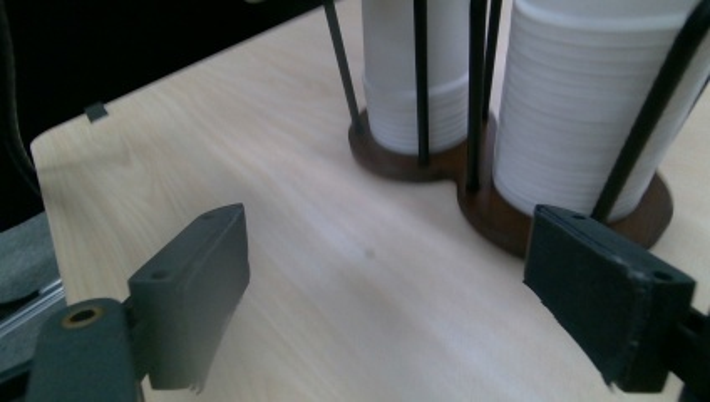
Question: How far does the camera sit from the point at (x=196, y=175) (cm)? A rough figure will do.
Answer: 29 cm

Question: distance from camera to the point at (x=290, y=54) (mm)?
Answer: 443 mm

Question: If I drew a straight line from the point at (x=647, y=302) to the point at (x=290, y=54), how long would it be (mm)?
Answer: 450 mm

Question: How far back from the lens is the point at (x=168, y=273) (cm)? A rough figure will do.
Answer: 6 cm

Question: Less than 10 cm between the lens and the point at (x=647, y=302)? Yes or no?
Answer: Yes

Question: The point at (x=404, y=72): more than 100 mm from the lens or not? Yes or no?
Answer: Yes

